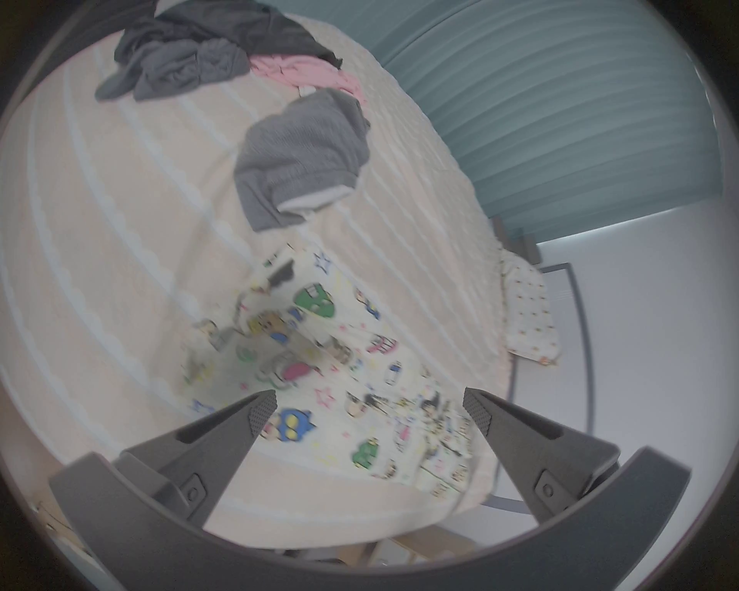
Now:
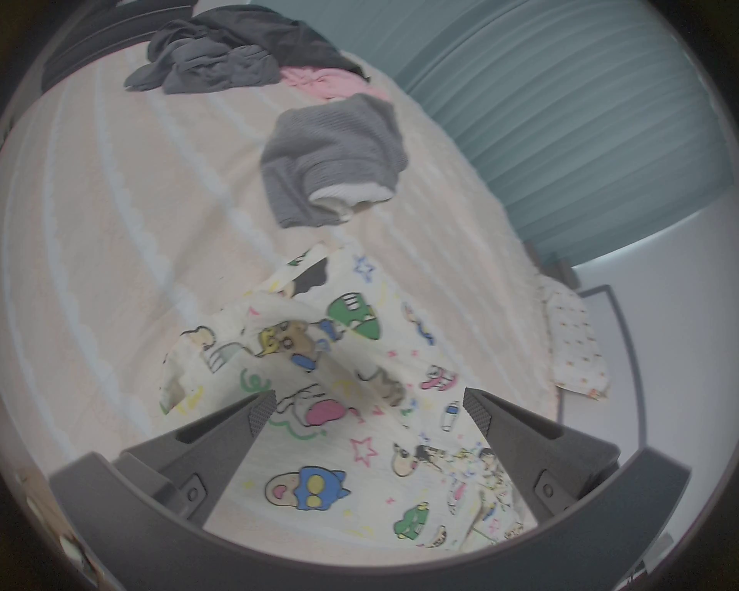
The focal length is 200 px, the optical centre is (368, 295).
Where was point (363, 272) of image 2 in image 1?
[321, 266]
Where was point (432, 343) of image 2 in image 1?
[377, 317]
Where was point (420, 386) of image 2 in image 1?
[366, 350]
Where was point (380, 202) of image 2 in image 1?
[341, 198]
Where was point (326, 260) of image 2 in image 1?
[292, 261]
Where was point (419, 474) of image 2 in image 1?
[368, 416]
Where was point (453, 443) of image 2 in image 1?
[395, 393]
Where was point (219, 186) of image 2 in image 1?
[201, 200]
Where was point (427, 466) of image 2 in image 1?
[374, 410]
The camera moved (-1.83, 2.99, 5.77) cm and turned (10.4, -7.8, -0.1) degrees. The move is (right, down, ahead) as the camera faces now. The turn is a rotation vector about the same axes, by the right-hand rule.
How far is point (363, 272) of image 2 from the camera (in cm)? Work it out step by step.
Match in image 1: (321, 266)
Lens distortion: small
With the camera's turn undone = (321, 266) rotated by (-10.4, 7.8, 0.1) degrees = (349, 303)
Parallax in y = 303 − 272 = 31 px
Pixels from centre = 303 − 295 = 8 px
Depth = (focal length × move down − pixels from centre × move ahead) / parallax = (200 × 2.99 − 8 × 5.77) / 31 = (598 − 46.16) / 31 = 551.84 / 31 = 17.8 cm
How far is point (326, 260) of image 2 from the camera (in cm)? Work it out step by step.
Match in image 1: (292, 261)
Lens distortion: small
With the camera's turn undone = (292, 261) rotated by (-10.4, 7.8, 0.1) degrees = (323, 298)
Parallax in y = 298 − 260 = 38 px
Pixels from centre = 298 − 295 = 3 px
Depth = (focal length × move down − pixels from centre × move ahead) / parallax = (200 × 2.99 − 3 × 5.77) / 38 = (598 − 17.31) / 38 = 580.69 / 38 = 15.3 cm
